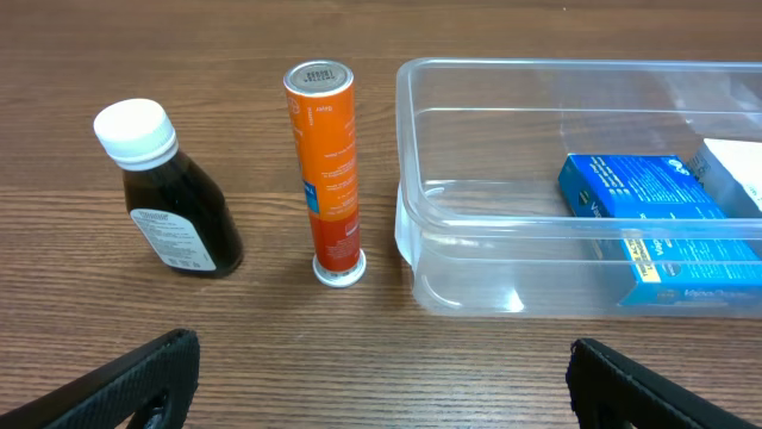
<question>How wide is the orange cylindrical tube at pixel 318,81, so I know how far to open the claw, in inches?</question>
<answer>1.0</answer>
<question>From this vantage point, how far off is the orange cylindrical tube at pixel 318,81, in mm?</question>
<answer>149</answer>
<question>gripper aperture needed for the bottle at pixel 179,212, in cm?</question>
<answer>4.4</answer>
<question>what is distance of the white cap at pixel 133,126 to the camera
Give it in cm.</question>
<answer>16.8</answer>
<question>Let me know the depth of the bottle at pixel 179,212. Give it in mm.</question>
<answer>200</answer>
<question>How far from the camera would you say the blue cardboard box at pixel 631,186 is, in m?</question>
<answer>0.257</answer>
